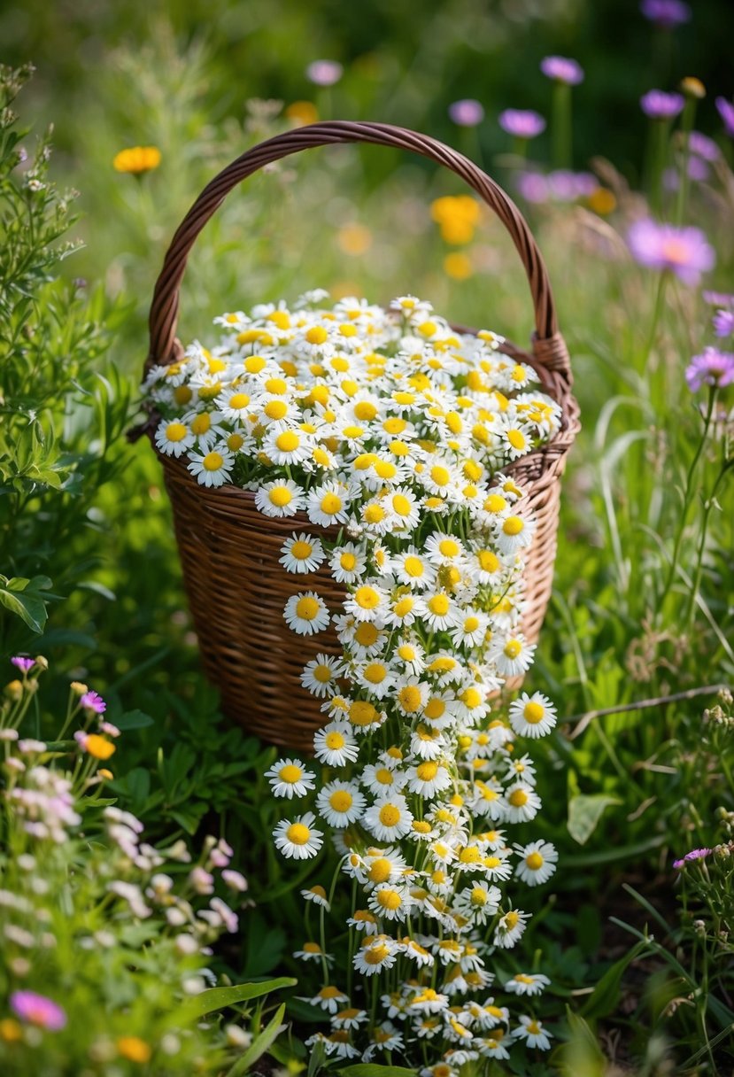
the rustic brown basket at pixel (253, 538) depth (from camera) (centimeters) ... 94.9
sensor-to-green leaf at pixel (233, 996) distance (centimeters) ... 90.8
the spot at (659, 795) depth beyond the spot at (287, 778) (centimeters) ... 15.8
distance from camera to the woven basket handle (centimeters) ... 96.9
